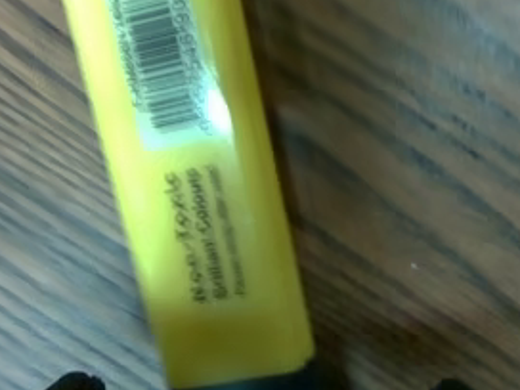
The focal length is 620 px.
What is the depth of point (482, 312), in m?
0.106
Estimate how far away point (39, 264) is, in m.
0.113
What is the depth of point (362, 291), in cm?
10.8
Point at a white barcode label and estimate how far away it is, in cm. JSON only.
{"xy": [169, 81], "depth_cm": 8.7}
